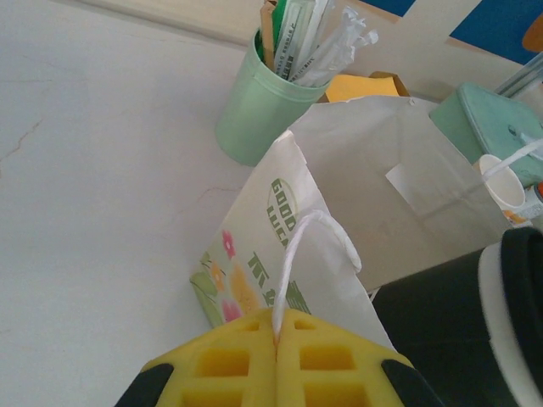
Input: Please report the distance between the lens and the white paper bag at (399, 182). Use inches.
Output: The camera is separated from the white paper bag at (399, 182) by 9.5 in.
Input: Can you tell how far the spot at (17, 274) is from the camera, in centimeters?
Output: Along the camera's viewing axis, the spot at (17, 274) is 30.9 cm out.
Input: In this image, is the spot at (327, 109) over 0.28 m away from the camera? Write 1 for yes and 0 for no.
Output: 0
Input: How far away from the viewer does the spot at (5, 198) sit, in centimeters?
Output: The distance between the lens and the spot at (5, 198) is 33.5 cm.
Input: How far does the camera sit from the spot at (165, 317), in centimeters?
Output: The spot at (165, 317) appears at a camera distance of 34.1 cm.
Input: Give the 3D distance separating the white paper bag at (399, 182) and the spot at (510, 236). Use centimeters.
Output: The segment joining the white paper bag at (399, 182) and the spot at (510, 236) has a length of 10.5 cm.
